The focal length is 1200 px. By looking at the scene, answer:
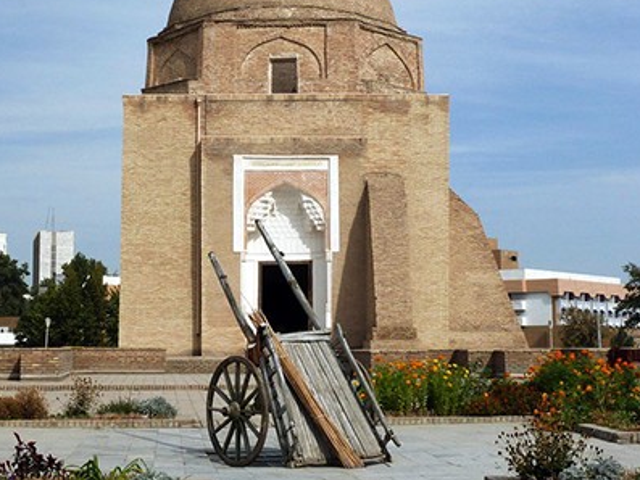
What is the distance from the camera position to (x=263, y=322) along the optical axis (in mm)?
9010

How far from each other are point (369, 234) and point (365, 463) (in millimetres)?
15786

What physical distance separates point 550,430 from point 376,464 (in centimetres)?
171

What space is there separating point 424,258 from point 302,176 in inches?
123

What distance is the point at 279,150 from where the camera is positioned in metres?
25.1

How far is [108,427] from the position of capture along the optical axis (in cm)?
1202

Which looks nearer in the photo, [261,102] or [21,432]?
[21,432]

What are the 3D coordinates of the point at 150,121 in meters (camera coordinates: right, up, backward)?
(-3.63, 2.54, -25.52)

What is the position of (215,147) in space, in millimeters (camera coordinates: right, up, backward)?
(-2199, 1946, -25021)

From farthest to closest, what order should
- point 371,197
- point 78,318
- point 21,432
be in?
point 78,318 > point 371,197 > point 21,432

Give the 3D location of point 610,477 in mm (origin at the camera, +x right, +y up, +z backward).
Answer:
(1684, -1379, -7058)

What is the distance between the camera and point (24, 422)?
12.1m

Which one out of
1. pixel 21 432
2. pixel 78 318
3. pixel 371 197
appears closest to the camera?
pixel 21 432

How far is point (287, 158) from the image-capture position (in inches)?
990

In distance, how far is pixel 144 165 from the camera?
996 inches

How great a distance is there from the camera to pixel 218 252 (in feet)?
81.1

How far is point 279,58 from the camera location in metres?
27.0

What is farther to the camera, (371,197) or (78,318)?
(78,318)

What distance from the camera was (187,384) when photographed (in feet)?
59.8

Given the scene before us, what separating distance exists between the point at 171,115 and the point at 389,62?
19.0ft

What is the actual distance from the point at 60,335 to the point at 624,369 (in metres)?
35.1

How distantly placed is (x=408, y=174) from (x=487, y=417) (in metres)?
13.7
